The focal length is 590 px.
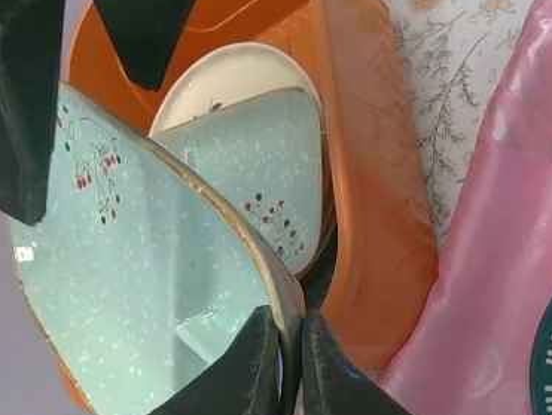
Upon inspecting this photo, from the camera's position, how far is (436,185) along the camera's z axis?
18.08 inches

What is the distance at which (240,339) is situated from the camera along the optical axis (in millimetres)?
115

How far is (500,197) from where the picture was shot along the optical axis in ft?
1.270

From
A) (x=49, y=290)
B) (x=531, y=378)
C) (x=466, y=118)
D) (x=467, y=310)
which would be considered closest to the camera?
(x=49, y=290)

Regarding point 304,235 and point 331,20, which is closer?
point 331,20

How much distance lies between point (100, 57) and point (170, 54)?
14.52 inches

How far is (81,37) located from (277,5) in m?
0.184

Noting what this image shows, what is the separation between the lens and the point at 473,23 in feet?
1.560

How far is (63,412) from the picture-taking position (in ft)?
2.140

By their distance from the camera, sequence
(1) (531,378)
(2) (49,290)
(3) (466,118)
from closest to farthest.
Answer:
(2) (49,290), (1) (531,378), (3) (466,118)

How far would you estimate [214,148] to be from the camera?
46.9cm

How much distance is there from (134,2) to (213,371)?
16.2 cm

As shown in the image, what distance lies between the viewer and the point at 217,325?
0.177 m

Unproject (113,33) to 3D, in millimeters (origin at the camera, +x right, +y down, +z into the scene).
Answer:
(-61, -65, 226)

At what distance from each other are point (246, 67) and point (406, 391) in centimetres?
27.9

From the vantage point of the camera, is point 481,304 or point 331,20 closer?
point 331,20

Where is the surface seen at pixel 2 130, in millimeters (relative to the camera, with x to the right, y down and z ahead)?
(-68, -19, 148)

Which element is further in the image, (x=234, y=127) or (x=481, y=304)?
(x=234, y=127)

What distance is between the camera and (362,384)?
0.091 m

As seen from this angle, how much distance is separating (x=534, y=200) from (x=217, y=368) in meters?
0.348

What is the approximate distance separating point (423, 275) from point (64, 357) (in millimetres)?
226

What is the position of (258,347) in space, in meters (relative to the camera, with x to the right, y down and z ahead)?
(-0.003, 0.027, 0.112)

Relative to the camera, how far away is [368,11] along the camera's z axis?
43.7 cm
